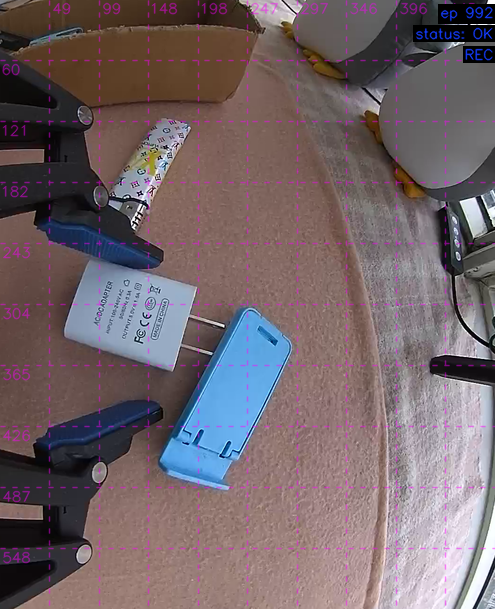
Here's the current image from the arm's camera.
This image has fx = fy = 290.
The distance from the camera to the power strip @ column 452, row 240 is 213 mm.
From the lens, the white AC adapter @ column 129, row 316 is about 105 mm away.
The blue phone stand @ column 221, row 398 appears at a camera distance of 115 mm.
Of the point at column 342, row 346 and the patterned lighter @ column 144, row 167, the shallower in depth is the patterned lighter @ column 144, row 167.
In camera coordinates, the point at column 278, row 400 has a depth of 136 mm.
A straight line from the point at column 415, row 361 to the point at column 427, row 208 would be 150 mm long.
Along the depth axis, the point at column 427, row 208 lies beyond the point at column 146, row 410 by 127 mm.
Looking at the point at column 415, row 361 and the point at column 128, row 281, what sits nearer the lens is the point at column 128, row 281.
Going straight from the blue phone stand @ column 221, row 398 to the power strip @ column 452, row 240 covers 243 mm.
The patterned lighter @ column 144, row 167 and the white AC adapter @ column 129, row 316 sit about 82 mm from each other.
